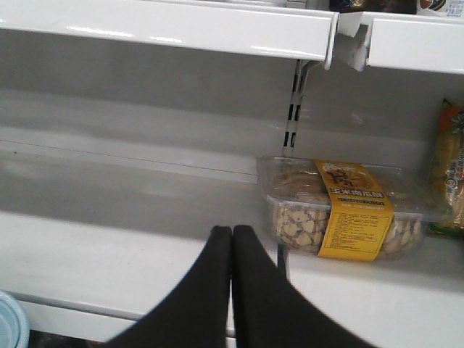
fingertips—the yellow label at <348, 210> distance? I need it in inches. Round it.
Roughly 13 inches.
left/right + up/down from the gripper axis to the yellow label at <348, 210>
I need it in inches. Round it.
Right 6 inches; down 5 inches.
